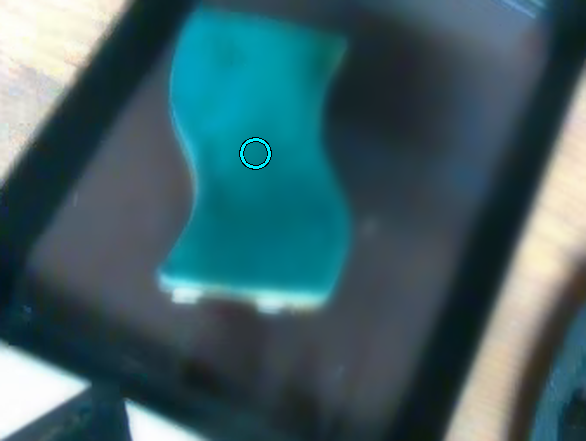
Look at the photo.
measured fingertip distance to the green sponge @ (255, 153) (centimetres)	15.3
